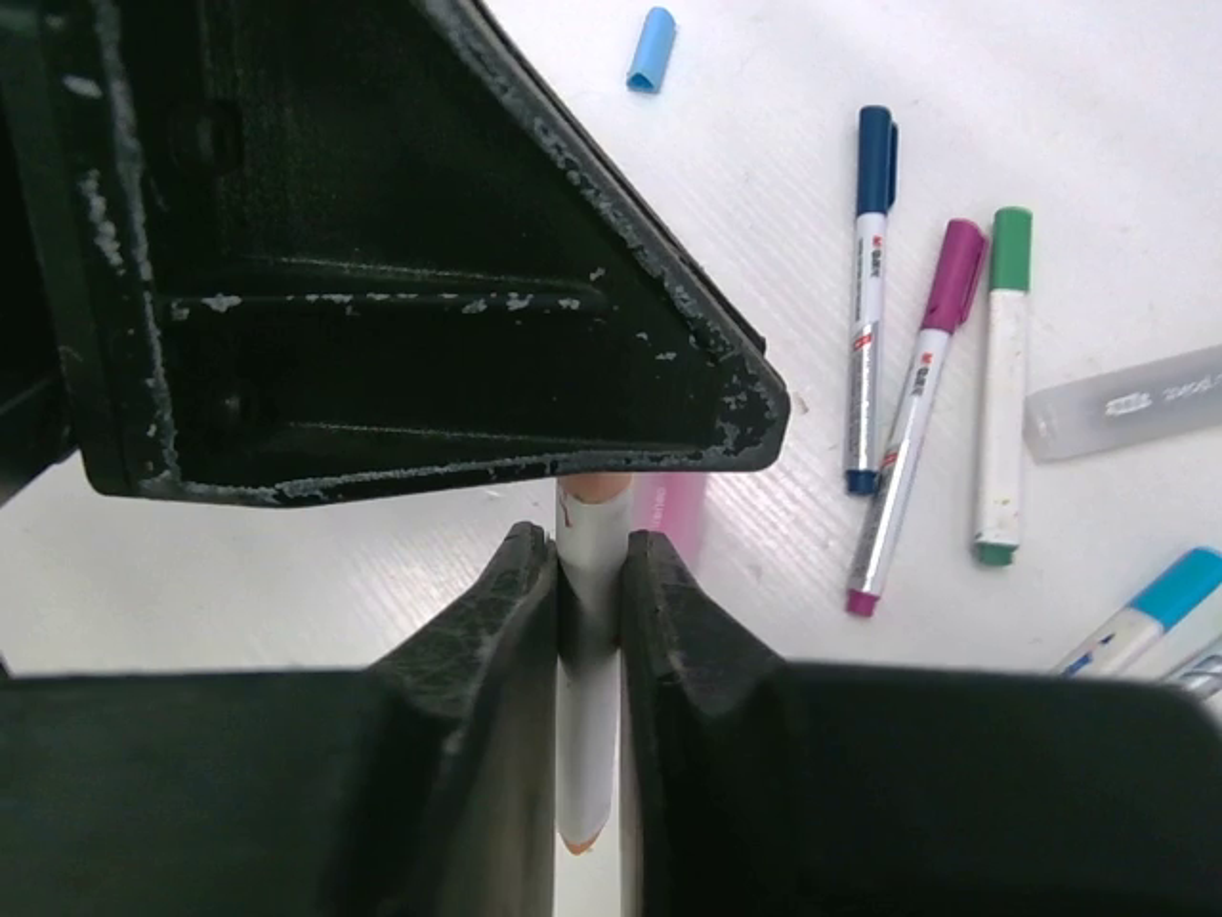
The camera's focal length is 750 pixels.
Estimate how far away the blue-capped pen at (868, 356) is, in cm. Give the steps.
Actual span ≈ 13.9 cm
Edges: (862, 494), (880, 108)
Span in the image = √((880 - 862)² + (494 - 108)²) = 386 px
Distance from the camera = focal length · actual span / span in the image = 750 · 13.9 / 386 = 27.0 cm
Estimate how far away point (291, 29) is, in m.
0.074
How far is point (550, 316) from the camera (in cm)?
9.0
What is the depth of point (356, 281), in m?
0.084
